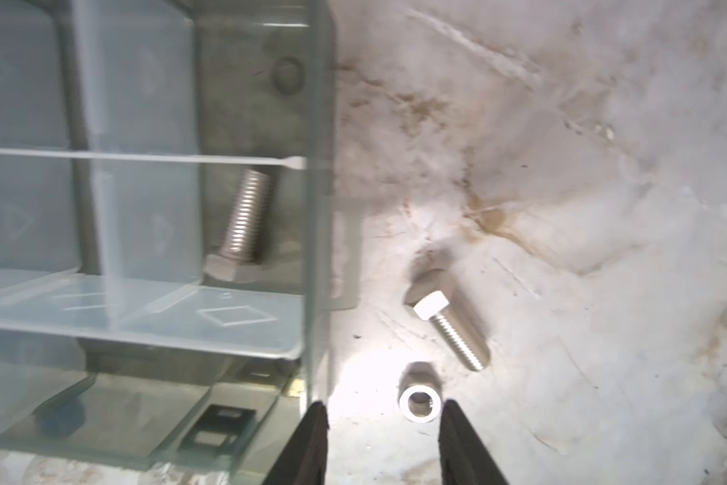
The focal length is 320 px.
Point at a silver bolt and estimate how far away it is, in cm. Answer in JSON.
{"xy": [426, 301], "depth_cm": 14.3}
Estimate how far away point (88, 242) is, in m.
0.177
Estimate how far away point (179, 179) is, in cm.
14.8
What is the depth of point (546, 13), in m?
0.141
